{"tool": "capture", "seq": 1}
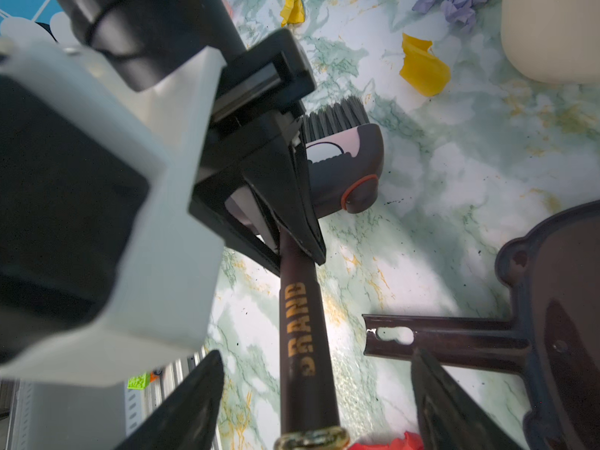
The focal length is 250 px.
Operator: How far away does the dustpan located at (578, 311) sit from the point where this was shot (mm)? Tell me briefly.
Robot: 145 millimetres from the camera.
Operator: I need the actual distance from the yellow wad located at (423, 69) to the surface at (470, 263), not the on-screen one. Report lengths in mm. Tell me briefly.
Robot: ~159 millimetres
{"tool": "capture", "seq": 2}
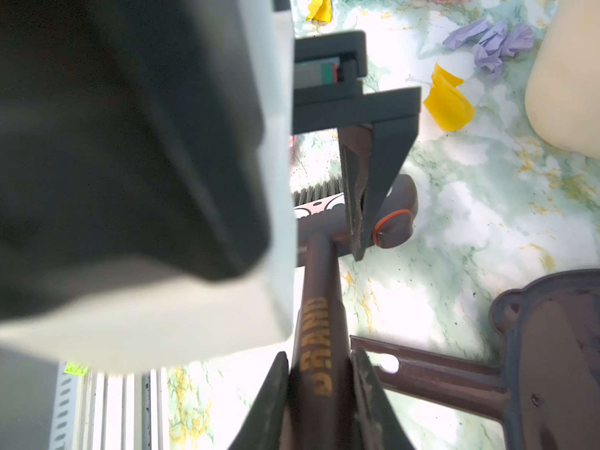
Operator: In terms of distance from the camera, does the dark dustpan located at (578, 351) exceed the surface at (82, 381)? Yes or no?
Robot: no
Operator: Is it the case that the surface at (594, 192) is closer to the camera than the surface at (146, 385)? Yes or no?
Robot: yes
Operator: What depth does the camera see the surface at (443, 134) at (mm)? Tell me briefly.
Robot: Roughly 235 millimetres from the viewpoint.
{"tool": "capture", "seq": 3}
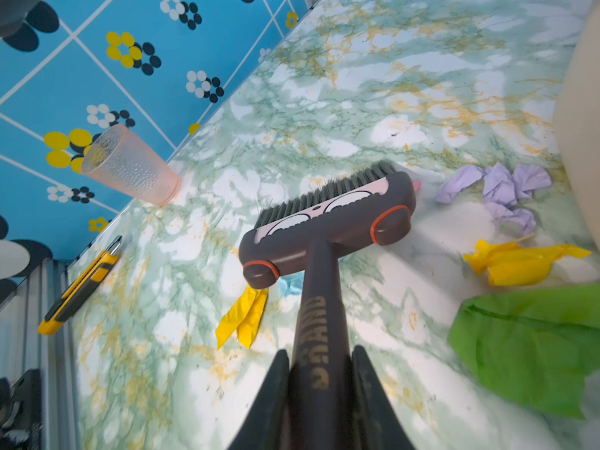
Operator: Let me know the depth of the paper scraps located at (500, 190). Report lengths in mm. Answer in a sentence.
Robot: That's 183 millimetres.
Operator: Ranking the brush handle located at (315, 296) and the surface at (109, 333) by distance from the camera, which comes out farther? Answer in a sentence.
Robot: It would be the surface at (109, 333).
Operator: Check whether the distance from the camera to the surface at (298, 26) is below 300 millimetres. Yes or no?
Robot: no
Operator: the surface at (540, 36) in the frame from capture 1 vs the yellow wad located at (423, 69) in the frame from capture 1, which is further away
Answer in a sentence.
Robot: The yellow wad located at (423, 69) in the frame from capture 1 is the more distant one.
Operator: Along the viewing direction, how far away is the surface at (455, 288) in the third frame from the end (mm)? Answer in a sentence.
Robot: I'd estimate 188 millimetres.
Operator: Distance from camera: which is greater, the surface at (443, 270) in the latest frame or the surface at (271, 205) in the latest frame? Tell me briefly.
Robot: Farther: the surface at (271, 205) in the latest frame
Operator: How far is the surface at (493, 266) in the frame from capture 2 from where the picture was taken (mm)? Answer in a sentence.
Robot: I'd say 190 millimetres.
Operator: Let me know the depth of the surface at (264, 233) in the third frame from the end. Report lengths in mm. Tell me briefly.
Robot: Somewhere near 162 millimetres.
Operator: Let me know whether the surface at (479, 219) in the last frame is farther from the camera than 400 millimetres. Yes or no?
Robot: no
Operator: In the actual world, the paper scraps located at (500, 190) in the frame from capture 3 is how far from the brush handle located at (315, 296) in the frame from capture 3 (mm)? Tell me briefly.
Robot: ~171 millimetres
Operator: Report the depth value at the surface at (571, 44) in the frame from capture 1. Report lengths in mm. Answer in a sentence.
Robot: The surface at (571, 44) in the frame from capture 1 sits about 142 millimetres away.
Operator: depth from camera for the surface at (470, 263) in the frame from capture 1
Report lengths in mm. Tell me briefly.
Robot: About 186 millimetres.
